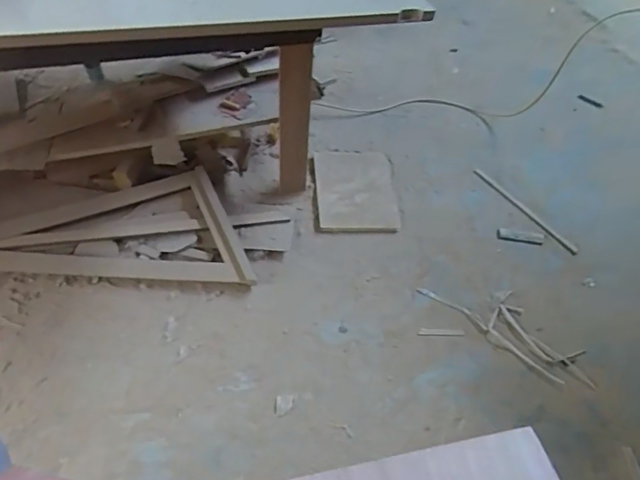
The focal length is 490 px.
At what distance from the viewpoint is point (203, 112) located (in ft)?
5.198

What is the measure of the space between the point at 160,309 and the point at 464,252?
0.960 m

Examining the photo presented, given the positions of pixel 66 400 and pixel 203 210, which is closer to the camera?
pixel 66 400

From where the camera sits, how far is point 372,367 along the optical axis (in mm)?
1273

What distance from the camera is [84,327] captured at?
1310 millimetres

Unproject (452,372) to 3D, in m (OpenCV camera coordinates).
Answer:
(0.344, 0.344, 1.272)

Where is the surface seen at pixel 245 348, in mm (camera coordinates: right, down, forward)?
(-197, 287, 1301)

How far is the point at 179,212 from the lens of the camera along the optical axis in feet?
5.118

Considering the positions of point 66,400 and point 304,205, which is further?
point 304,205

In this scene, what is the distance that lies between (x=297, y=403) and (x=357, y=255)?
0.504m

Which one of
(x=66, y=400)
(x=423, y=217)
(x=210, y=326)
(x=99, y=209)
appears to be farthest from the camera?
(x=423, y=217)

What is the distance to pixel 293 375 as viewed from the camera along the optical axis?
1248 millimetres

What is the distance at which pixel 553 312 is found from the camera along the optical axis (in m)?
1.423

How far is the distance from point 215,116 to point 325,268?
0.602m

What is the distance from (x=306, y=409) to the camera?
1.194 meters

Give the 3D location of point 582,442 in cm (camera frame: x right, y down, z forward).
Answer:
(62.5, 48.2, 116.2)

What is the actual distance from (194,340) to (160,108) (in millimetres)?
772

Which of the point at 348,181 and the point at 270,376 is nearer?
the point at 270,376

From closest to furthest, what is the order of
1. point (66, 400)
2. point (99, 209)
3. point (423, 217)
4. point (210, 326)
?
1. point (66, 400)
2. point (210, 326)
3. point (99, 209)
4. point (423, 217)

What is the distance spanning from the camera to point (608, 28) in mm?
1982

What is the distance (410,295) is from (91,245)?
956 mm

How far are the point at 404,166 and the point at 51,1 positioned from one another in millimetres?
1297

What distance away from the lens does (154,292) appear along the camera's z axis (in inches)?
55.03
